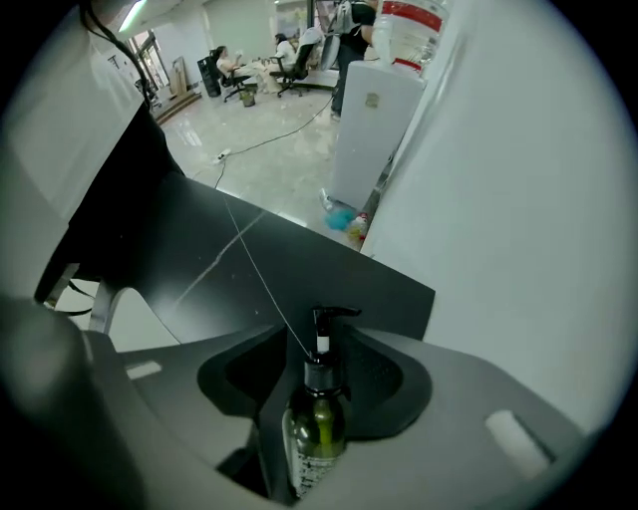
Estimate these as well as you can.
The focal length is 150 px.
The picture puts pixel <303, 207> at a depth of 123 cm.
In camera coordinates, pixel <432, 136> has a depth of 32 cm.
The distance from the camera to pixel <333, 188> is 107 cm.
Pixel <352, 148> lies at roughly 69 cm from the camera.
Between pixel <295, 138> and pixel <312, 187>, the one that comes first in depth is pixel <312, 187>.
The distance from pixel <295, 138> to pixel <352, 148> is 128 cm.
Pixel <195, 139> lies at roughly 151 cm from the camera.
